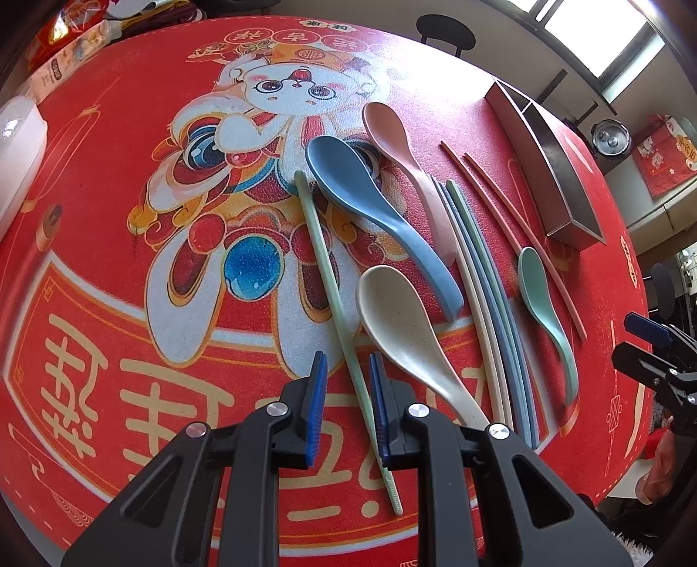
The blue spoon seen at (349, 183) — depth, in centimetres?
Depth: 16.2 centimetres.
If I drew a straight line from the blue spoon seen at (349, 183) to the green spoon seen at (539, 288), how long would it be, in centimetres?
The distance is about 16.8 centimetres.
which is deeper the single pale green chopstick seen at (322, 261) or the steel holder seen at (561, 192)
The more distant is the steel holder.
From this vantage point, how far off is the green spoon seen at (539, 288), in centimetres?
About 17.5 centimetres.
Checking: how far is the cream spoon seen at (392, 314) from my camera right now, in centimetres?
The camera is 13.9 centimetres from the cream spoon seen at (392, 314).
Next: depth of the pink spoon seen at (392, 131) minus depth of the spot at pixel (389, 454). [centimetres]
It's 12.3 centimetres deeper.
delta depth the spot at pixel (262, 211) vs the spot at pixel (332, 466), in centimetres?
Approximately 3.5 centimetres.
